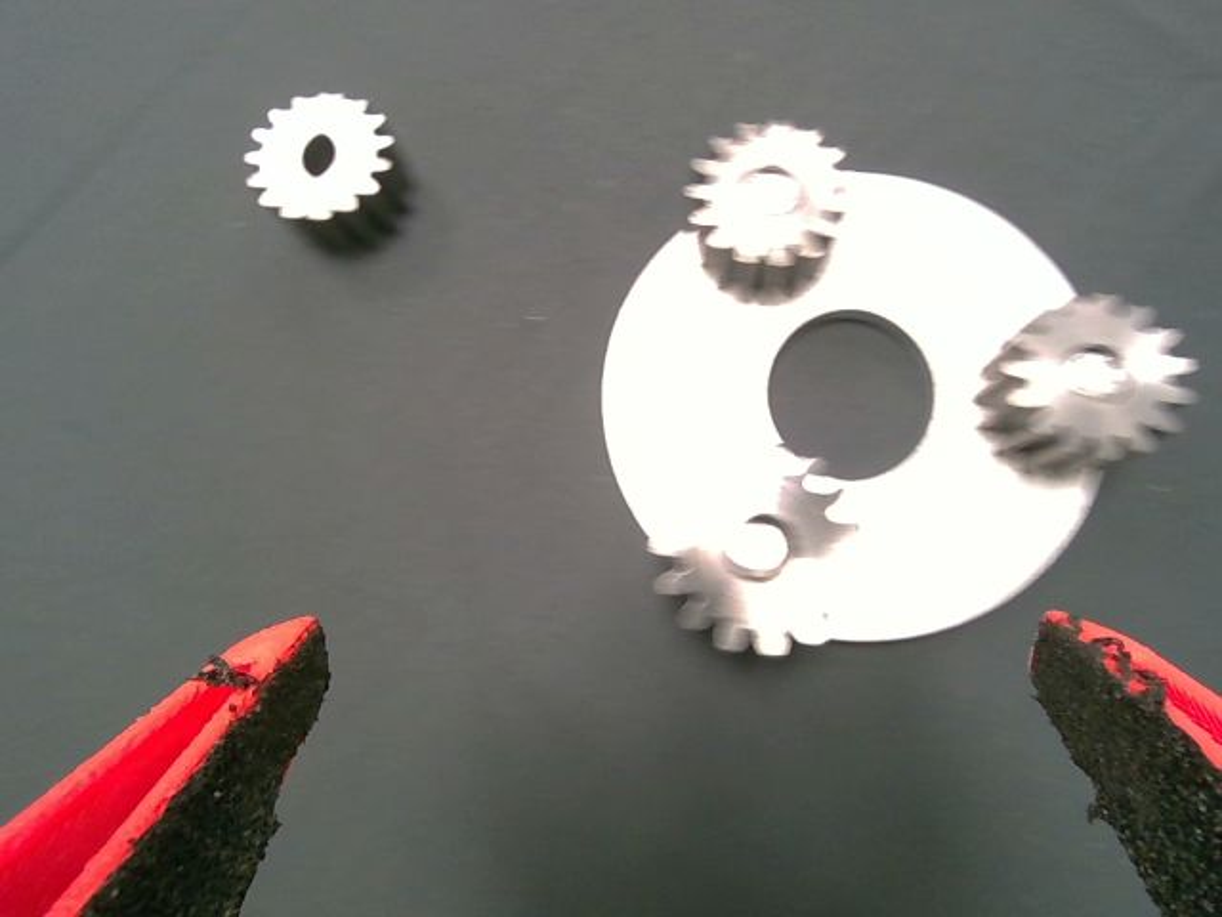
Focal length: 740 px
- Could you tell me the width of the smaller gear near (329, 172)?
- ~46 millimetres
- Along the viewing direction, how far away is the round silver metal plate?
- ~200 millimetres
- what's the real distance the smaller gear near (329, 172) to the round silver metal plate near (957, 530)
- ~209 millimetres
